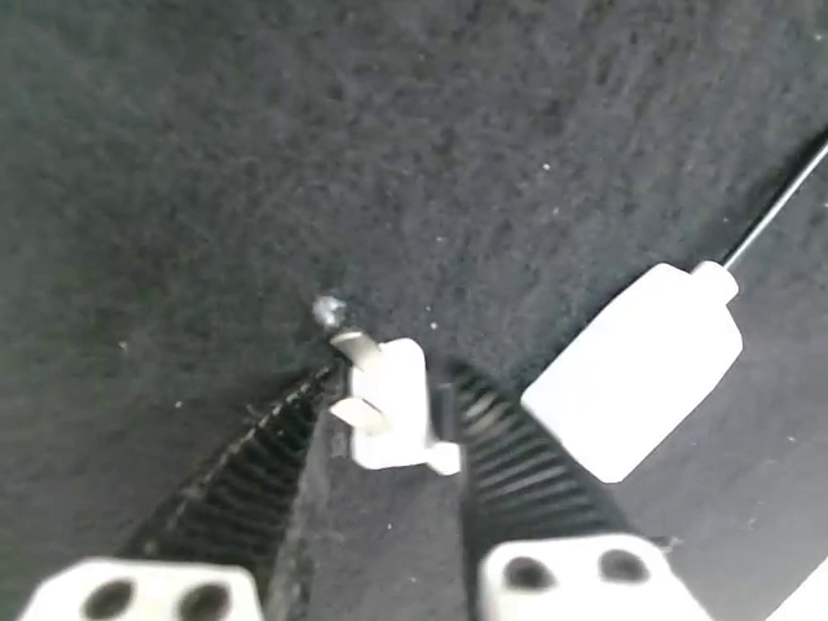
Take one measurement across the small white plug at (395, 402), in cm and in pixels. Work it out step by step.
Real span ≈ 2.5 cm
Edge pixels: (394, 466), (397, 341)
Span in the image = √((397 − 394)² + (466 − 341)²) = 125 px
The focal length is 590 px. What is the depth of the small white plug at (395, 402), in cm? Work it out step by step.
Depth = focal length × real span ÷ span in the image = 590 × 2.5 ÷ 125 = 11.8 cm
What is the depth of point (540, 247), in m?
0.13
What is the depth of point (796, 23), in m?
0.13
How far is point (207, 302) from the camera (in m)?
0.10
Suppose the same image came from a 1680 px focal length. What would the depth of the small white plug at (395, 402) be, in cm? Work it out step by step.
Depth = focal length × real span ÷ span in the image = 1680 × 2.5 ÷ 125 = 33.6 cm
